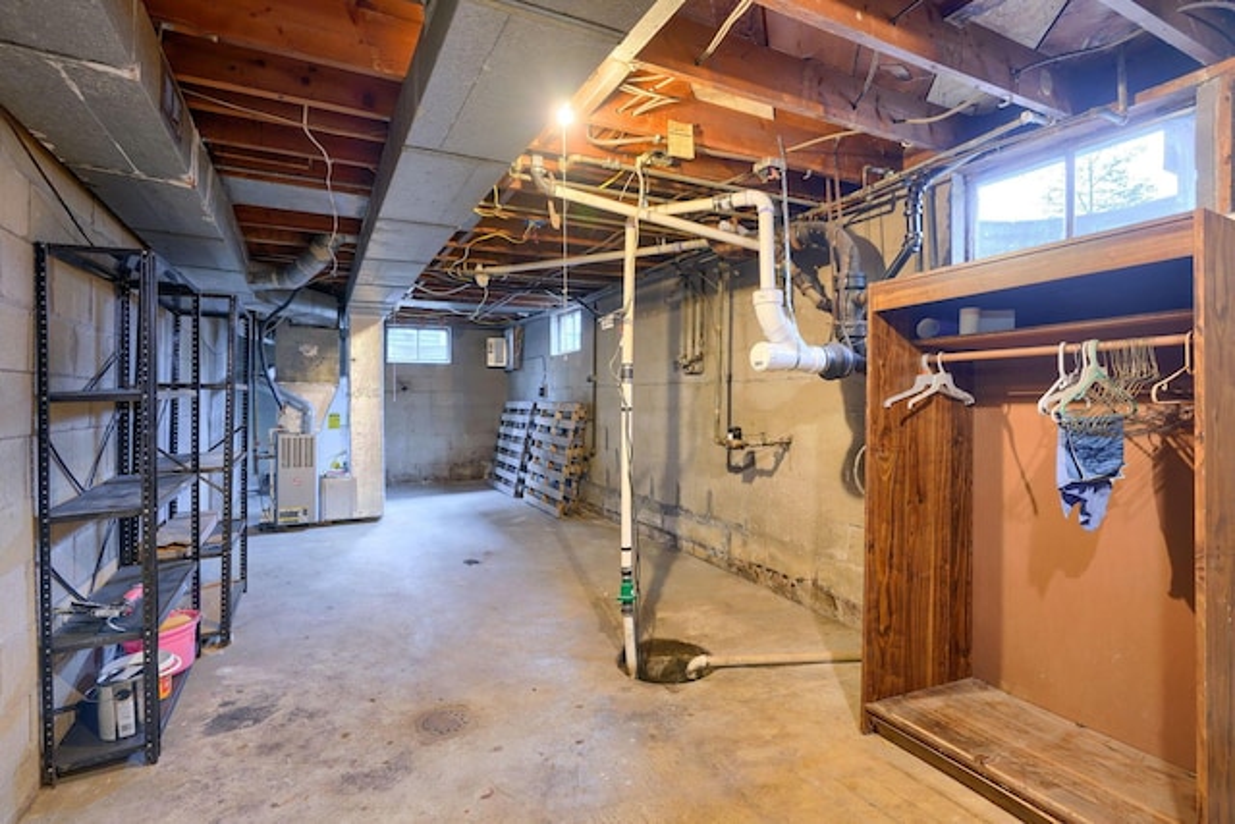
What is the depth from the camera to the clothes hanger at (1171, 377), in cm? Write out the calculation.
Edge pixels: (1192, 335), (1151, 402)
Actual size parallel to the image plane ≈ 22.2 cm
Size in the image = √((1192 − 1151)² + (402 − 335)²) = 79 px
Focal length ≈ 600 px
Depth = focal length × actual size ÷ size in the image = 600 × 22.2 ÷ 79 = 168.6 cm
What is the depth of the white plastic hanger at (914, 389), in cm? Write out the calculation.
Edge pixels: (929, 355), (884, 408)
Actual size parallel to the image plane ≈ 25.4 cm
Size in the image = √((929 − 884)² + (408 − 355)²) = 70 px
Depth = focal length × actual size ÷ size in the image = 600 × 25.4 ÷ 70 = 217.7 cm
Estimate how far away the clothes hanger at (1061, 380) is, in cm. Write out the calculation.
Edge pixels: (1066, 342), (1041, 414)
Actual size parallel to the image plane ≈ 23.2 cm
Size in the image = √((1066 − 1041)² + (414 − 342)²) = 76 px
Depth = focal length × actual size ÷ size in the image = 600 × 23.2 ÷ 76 = 183.2 cm
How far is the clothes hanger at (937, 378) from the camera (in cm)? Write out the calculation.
Edge pixels: (907, 401), (975, 401)
Actual size parallel to the image plane ≈ 24.9 cm
Size in the image = 975 − 907 = 68 px
Depth = focal length × actual size ÷ size in the image = 600 × 24.9 ÷ 68 = 219.7 cm
